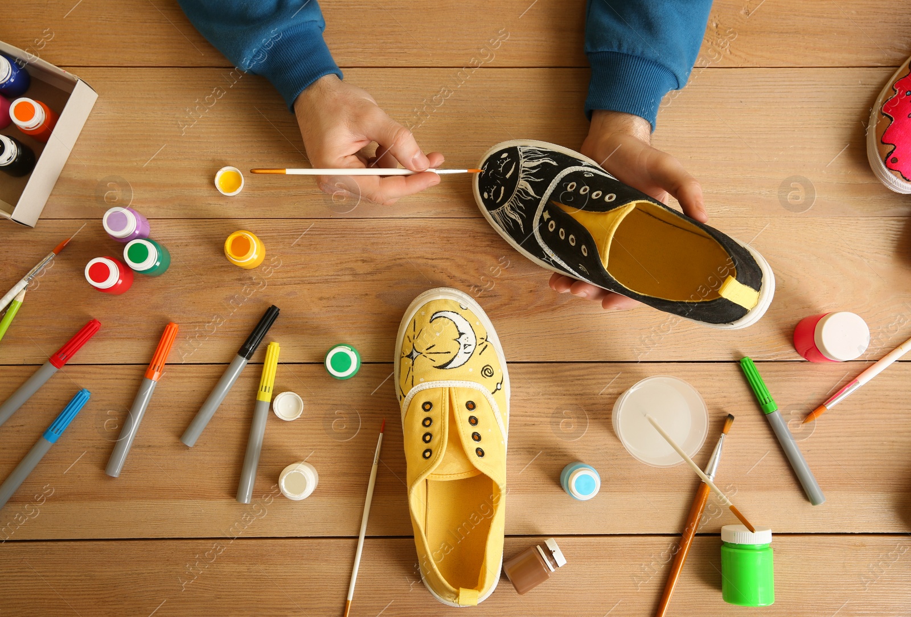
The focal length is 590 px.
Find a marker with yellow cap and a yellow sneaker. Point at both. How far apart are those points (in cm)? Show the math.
Marker with yellow cap: at (259, 425), depth ≈ 51.3 cm
Yellow sneaker: at (454, 443), depth ≈ 49.0 cm
Offset across the image ≈ 17.0 cm
Depth offset = 51.3 - 49.0 = 2.3 cm
Total distance = sqrt(offset across the image^2 + depth offset^2) = sqrt(17.0^2 + 2.3^2) = 17.2 cm
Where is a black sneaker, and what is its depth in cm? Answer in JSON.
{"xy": [619, 235], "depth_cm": 45.5}
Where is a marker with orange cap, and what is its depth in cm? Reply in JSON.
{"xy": [141, 402], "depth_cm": 51.3}
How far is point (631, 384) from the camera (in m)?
0.537
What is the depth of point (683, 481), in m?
0.529
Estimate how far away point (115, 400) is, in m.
0.524
